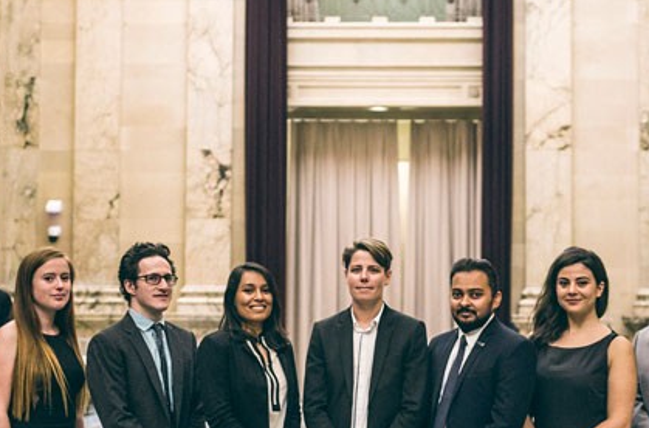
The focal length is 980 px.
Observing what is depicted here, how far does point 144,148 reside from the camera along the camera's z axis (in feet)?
40.2

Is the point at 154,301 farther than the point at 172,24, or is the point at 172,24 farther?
the point at 172,24

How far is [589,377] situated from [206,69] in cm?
925

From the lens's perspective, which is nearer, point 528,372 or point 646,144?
point 528,372

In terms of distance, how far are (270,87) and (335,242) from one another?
2.45 meters

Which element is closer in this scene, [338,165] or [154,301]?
[154,301]

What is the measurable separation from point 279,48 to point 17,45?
10.6 feet

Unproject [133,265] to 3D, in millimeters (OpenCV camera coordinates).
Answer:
(-731, 200, 3805)

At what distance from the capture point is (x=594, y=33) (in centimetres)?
1195

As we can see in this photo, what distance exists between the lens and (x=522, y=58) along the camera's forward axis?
39.7 feet

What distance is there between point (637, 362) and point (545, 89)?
8.47m

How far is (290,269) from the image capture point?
13.4 meters

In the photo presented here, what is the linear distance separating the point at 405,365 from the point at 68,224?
29.8ft

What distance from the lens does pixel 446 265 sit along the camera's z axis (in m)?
13.2

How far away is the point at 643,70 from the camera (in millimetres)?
11849

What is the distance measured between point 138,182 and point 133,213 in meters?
0.39

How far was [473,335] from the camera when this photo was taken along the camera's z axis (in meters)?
3.84

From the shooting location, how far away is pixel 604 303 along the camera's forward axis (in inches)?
153

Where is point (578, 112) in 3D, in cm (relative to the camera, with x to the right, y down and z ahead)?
(310, -124, 1194)

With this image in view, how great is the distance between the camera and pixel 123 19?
12306mm

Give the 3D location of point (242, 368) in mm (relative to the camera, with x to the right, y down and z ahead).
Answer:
(-317, 596, 3805)
